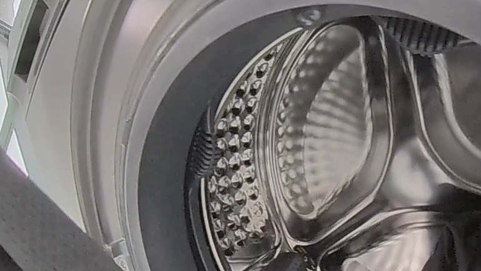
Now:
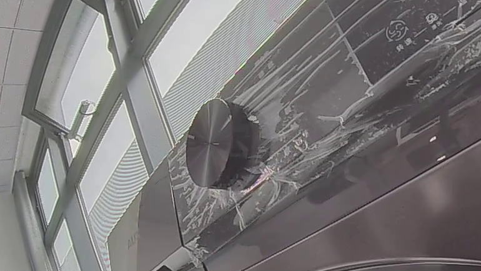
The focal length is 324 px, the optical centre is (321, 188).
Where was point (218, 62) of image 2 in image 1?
out of view
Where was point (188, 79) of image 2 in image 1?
out of view
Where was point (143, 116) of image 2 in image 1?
hidden
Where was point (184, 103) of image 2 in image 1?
out of view
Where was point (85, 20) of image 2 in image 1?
out of view
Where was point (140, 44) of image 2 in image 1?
out of view
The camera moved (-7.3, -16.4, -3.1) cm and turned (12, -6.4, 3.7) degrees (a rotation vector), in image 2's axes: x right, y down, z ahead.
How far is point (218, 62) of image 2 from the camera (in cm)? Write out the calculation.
Same point in image 1: out of view, so can't triangulate
Depth: about 130.0 cm
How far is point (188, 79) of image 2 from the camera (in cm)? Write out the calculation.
Same point in image 1: out of view, so can't triangulate
Depth: about 141.7 cm
